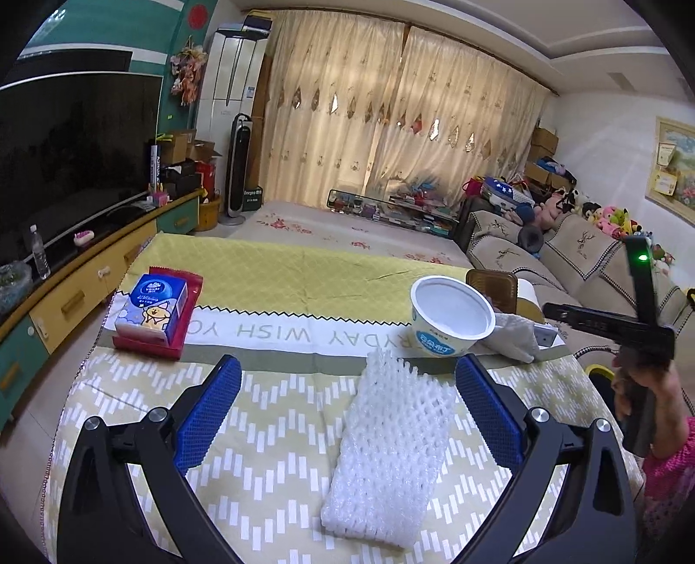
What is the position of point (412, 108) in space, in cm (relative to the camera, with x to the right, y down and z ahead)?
(67.1, -180.1, 220.9)

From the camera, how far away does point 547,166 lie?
1.86m

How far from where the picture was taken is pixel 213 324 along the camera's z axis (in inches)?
9.23

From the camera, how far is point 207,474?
122mm

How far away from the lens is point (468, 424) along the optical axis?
0.640ft

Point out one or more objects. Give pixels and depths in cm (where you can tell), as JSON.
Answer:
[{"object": "crumpled white paper tissue", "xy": [515, 339], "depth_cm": 26.2}, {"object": "red flat wrapper", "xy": [174, 347], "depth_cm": 19.1}, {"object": "blue label", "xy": [435, 342], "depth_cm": 24.1}, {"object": "white foam mesh fruit sleeve", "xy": [382, 451]}, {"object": "yellow-green patterned tablecloth", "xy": [269, 456], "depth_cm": 14.7}, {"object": "brown ribbed plastic tray", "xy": [493, 284], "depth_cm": 28.8}]

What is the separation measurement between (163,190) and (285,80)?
1.69 m

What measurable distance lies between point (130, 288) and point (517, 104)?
334.9cm

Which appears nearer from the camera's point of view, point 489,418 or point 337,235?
point 489,418

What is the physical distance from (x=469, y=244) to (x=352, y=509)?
232.5 cm

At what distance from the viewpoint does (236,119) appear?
1.75 m

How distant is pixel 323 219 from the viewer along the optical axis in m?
2.19

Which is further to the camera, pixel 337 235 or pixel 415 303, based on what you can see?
pixel 337 235

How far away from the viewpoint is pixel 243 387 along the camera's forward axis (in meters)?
0.19

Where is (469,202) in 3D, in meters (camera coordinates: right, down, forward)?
(1.194, -0.812, 2.295)

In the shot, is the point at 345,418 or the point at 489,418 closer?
the point at 489,418

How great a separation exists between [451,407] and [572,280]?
77.12 inches

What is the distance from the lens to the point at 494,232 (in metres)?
1.87
